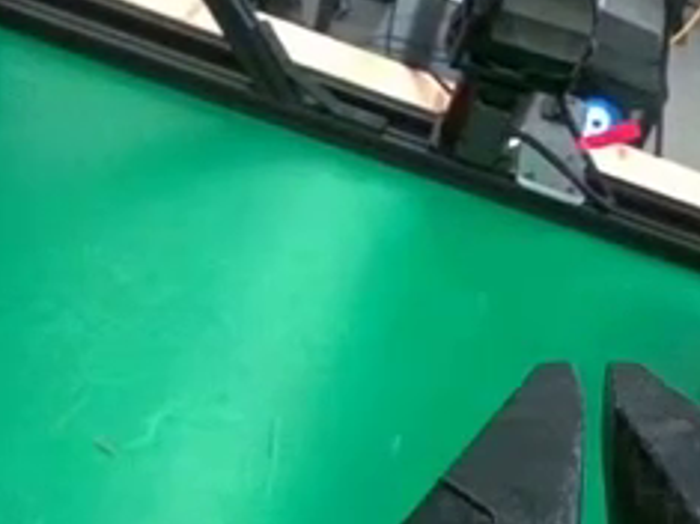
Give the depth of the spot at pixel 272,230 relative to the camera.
58.2 cm
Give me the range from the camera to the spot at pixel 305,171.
65.0 cm
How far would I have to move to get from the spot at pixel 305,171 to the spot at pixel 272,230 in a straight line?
8.1 cm
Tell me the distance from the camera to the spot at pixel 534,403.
9.2 cm
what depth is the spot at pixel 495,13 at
60.6 cm
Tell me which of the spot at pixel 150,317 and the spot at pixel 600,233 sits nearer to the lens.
the spot at pixel 150,317
